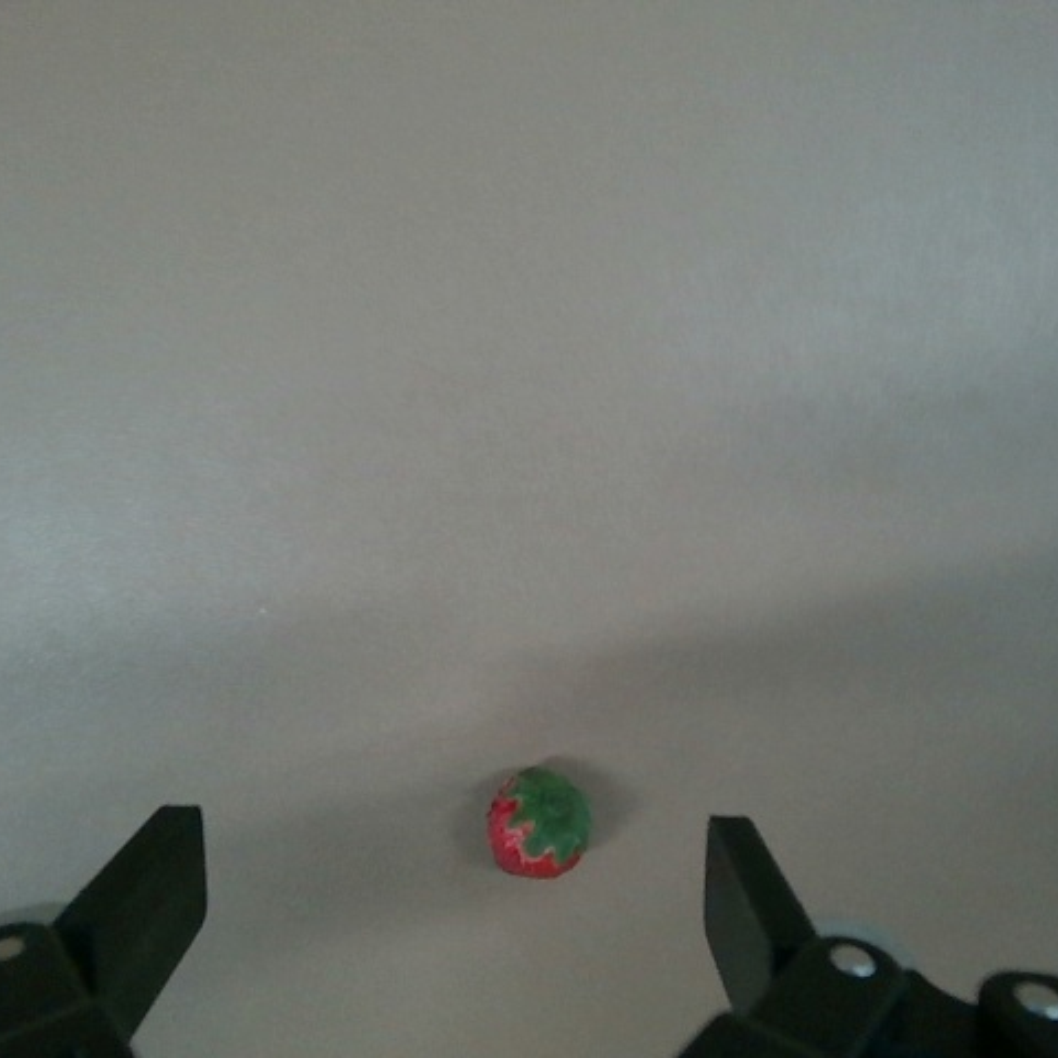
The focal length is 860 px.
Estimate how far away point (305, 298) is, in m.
0.264
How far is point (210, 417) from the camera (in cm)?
26.8
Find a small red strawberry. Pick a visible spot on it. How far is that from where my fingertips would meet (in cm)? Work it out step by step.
Where the fingertips would meet: pixel (455, 861), depth ≈ 16.4 cm
Small red strawberry: pixel (543, 821), depth ≈ 24.9 cm
Ahead = object depth - fingertip depth = 24.9 - 16.4 = 8.5 cm
Right of the fingertips ≈ 2.0 cm
Down from the fingertips ≈ 2.0 cm
Total distance = √(ahead² + right² + down²) = √(8.5² + 2.0² + 2.0²) = 9.0 cm
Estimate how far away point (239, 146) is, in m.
0.262
